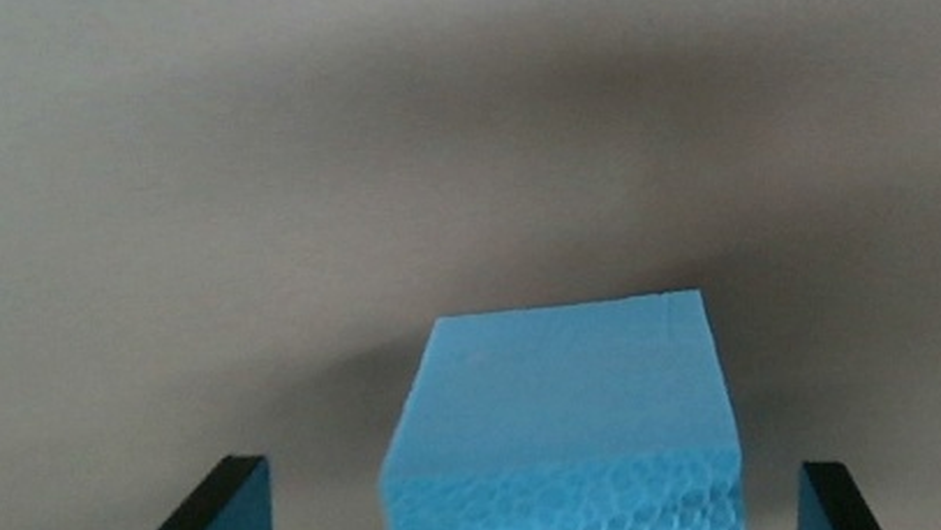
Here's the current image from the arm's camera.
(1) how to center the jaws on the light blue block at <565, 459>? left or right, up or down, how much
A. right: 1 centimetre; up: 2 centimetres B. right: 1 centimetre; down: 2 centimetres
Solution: A
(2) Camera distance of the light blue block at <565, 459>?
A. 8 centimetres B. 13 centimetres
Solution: B
